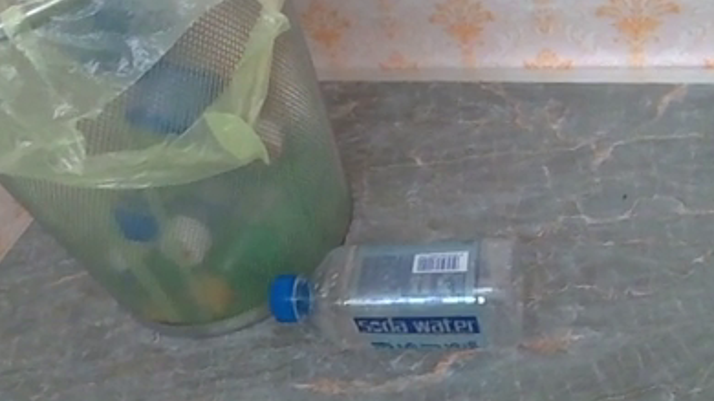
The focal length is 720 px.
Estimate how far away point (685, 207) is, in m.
0.467
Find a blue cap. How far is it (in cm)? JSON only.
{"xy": [292, 297], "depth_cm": 47.4}
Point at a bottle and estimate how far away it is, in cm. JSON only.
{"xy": [421, 297], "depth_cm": 41.9}
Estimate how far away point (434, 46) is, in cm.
67.2
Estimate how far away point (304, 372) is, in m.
0.480
